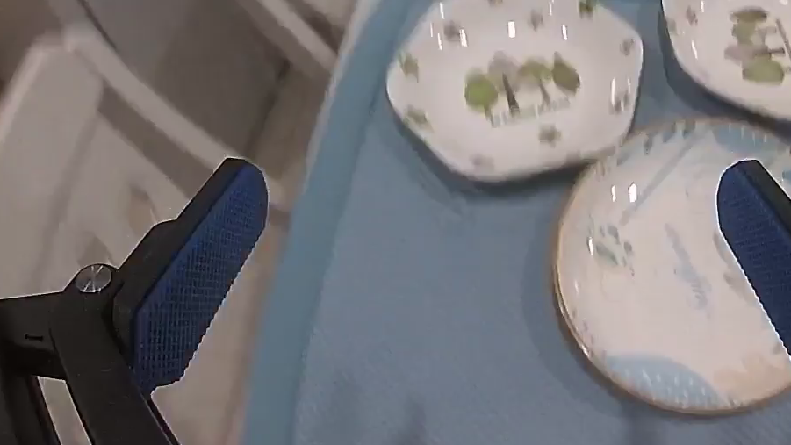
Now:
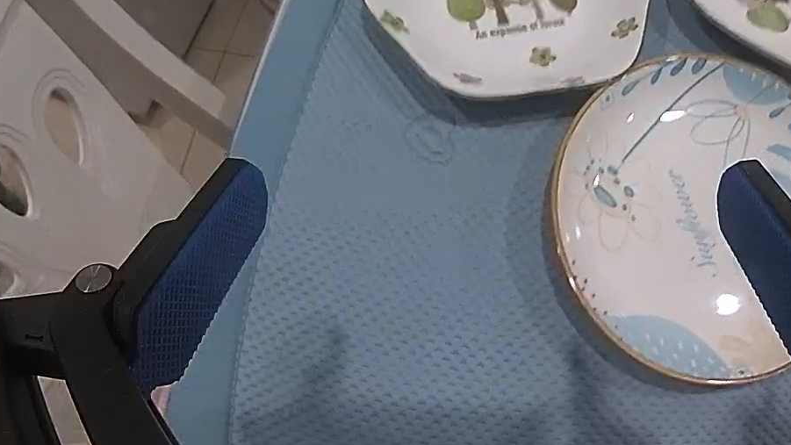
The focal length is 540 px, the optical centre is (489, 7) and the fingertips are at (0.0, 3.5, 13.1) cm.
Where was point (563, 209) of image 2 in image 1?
[569, 269]
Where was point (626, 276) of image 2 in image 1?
[626, 321]
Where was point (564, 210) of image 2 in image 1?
[570, 269]
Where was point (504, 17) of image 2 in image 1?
[514, 103]
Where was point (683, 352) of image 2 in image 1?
[678, 386]
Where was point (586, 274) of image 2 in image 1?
[588, 322]
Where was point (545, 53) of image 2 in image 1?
[551, 132]
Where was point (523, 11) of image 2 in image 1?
[531, 96]
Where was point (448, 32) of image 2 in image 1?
[465, 121]
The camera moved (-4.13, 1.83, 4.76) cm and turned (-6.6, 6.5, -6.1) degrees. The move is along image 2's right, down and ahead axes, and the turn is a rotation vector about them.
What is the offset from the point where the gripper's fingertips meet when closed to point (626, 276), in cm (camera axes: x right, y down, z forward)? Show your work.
In image 1: (626, 321)
Lens distortion: large, but it has little effect on this depth
Without the rotation = (626, 321) rotated by (6.6, -6.5, 6.1) degrees = (528, 246)
Disparity in x = 528 - 626 = -98 px
Pixels from centre = 528 - 489 = 39 px
Depth = (focal length · move right - pixels from centre · move ahead) / disparity = (540 · (-4.13) - 39 · 4.76) / (-98) = (-2230.2 - 185.64) / (-98) = -2415.84 / (-98) = 24.7 cm
Right of the camera ≈ 7.1 cm
Down from the camera ≈ 13.8 cm
From the fingertips = (right, down, depth) - fingertips = (7.1, 13.8, 24.7) - (0.0, 3.5, 13.1) = (7.1, 10.3, 11.6) cm
Would closing now pinch that exact spot? no
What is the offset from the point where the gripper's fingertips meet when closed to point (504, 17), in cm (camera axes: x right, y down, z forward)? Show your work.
In image 1: (514, 103)
Lens distortion: small
Without the rotation = (514, 103) rotated by (6.6, -6.5, 6.1) degrees = (446, 39)
Disparity in x = 446 - 504 = -58 px
Pixels from centre = 446 - 489 = -43 px
Depth = (focal length · move right - pixels from centre · move ahead) / disparity = (540 · (-4.13) - (-43) · 4.76) / (-58) = (-2230.2 - (-204.68)) / (-58) = -2025.52 / (-58) = 34.9 cm
Right of the camera = (x - centre x) · depth / focal length = (504 - 489) · 34.9 / 540 = 1.0 cm
Down from the camera = (y - centre y) · depth / focal length = (17 - 7) · 34.9 / 540 = 0.6 cm
From the fingertips = (right, down, depth) - fingertips = (1.0, 0.6, 34.9) - (0.0, 3.5, 13.1) = (1.0, -2.9, 21.8) cm
Would closing now pinch that exact spot? no
